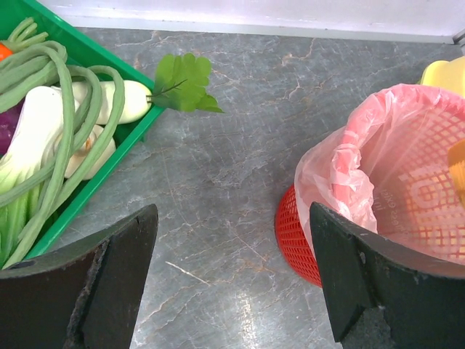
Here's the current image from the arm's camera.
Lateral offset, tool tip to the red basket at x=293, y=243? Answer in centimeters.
right 7
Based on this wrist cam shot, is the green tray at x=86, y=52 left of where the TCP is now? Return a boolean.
True
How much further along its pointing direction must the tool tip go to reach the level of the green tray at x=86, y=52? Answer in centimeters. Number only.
29
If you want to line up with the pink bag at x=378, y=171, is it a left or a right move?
right
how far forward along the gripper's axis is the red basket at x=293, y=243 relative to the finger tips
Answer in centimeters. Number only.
9
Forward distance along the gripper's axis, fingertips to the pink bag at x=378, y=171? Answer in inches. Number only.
7
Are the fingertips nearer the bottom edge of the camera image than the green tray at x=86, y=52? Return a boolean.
True
